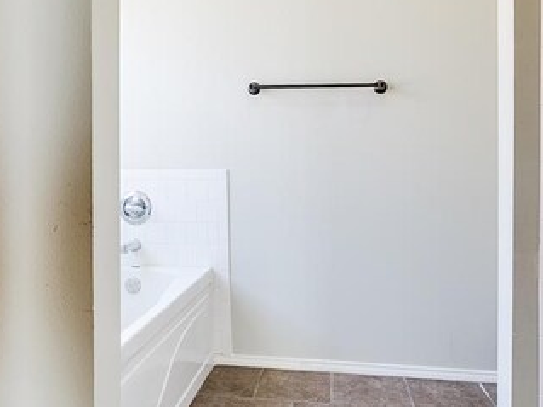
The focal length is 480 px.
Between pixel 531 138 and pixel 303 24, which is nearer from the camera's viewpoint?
pixel 531 138

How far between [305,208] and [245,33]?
39.3 inches

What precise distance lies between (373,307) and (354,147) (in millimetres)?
837

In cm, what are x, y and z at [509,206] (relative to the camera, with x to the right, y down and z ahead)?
(70, 0, 147)

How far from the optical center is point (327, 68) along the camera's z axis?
8.18 feet

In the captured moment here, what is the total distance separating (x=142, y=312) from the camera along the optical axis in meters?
2.63

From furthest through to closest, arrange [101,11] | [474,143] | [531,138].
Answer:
[474,143]
[531,138]
[101,11]

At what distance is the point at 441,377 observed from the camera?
2.59m

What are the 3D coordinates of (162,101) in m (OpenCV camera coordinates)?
(-0.61, -0.58, 2.63)

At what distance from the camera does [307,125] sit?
2.55 m

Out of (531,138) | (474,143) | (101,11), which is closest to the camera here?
(101,11)

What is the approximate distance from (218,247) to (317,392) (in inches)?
34.0

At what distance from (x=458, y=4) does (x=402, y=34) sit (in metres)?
0.30

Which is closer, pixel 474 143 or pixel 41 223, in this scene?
pixel 41 223

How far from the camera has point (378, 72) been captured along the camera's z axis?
2.46 m

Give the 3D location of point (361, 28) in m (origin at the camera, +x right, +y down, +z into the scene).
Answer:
(0.47, -0.92, 2.44)

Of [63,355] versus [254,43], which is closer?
[63,355]

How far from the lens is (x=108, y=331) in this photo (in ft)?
2.33

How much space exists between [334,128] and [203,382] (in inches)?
57.1

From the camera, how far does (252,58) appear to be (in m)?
2.54

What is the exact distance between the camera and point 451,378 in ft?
8.48

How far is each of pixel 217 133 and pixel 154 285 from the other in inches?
35.0

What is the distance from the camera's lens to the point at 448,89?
7.96ft
